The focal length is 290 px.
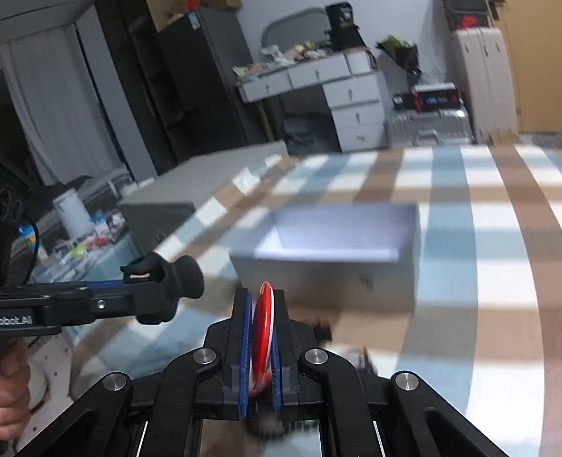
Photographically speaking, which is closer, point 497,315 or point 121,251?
point 497,315

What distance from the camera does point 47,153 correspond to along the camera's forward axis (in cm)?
238.3

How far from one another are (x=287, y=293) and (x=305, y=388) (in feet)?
0.727

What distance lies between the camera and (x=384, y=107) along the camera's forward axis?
159.3 cm

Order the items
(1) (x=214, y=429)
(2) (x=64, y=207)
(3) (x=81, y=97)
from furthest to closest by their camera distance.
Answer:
(3) (x=81, y=97) > (2) (x=64, y=207) > (1) (x=214, y=429)

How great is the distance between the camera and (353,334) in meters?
0.243

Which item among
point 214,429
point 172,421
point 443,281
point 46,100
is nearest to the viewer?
point 172,421

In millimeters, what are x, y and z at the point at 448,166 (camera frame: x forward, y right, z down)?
(467, 310, -110)

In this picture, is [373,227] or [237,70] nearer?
[373,227]

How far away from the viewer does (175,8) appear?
1974 mm

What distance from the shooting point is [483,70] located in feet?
3.651

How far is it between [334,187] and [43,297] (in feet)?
1.613

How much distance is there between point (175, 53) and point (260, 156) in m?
1.863

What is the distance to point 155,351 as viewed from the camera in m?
0.284

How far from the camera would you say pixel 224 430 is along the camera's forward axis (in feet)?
0.615

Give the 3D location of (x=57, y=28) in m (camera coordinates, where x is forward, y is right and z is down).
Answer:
(2.103, -2.618, -2.401)

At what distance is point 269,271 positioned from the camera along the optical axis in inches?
11.24

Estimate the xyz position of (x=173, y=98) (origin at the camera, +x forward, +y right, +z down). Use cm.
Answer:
(231.7, -94.9, -116.2)

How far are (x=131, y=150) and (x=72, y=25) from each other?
1.899 meters

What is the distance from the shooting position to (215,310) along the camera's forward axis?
1.070ft

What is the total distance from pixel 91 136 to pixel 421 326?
3659mm

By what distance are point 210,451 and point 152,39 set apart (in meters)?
2.827

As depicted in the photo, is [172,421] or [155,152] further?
[155,152]
